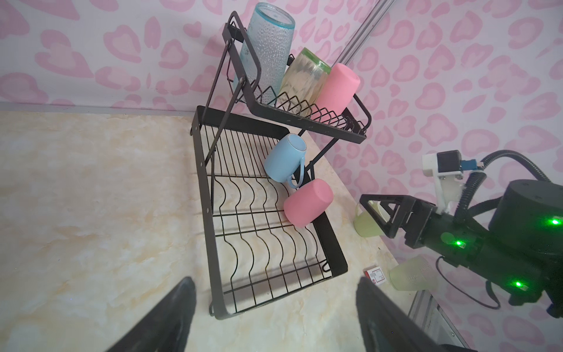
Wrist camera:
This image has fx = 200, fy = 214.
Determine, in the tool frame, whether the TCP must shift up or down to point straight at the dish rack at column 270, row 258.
Down
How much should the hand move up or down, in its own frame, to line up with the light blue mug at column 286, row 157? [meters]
0.09 meters down
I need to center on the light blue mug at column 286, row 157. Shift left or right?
Right
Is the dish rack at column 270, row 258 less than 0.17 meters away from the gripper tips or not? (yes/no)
No
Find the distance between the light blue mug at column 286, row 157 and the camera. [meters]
Approx. 0.48 meters
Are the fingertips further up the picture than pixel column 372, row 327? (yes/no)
Yes
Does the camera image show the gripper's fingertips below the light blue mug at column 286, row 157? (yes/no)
Yes
